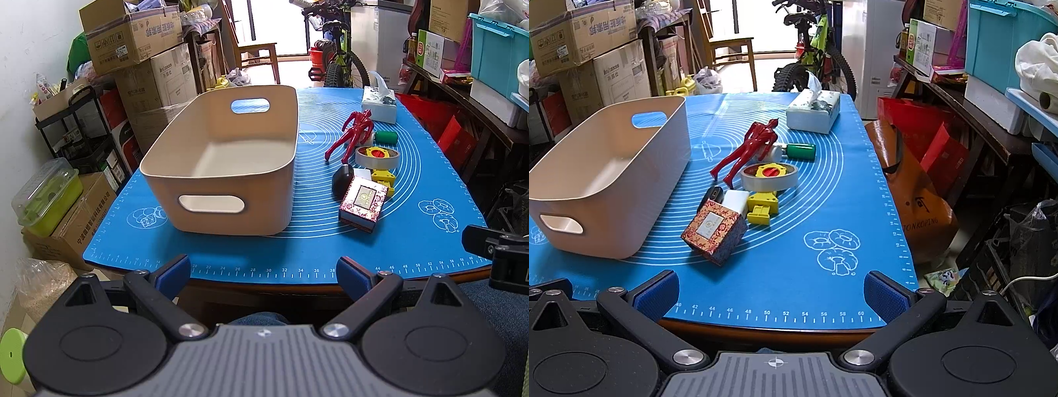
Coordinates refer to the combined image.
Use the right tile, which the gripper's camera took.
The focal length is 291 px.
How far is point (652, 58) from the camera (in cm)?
126.9
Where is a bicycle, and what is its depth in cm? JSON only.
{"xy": [816, 50], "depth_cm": 108.8}
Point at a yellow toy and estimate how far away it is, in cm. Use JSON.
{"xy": [761, 207], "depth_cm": 38.7}
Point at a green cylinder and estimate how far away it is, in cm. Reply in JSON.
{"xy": [800, 151], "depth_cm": 49.0}
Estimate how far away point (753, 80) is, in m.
2.068
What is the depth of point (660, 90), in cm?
147.1
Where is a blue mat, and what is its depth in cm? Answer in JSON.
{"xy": [816, 205], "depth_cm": 40.6}
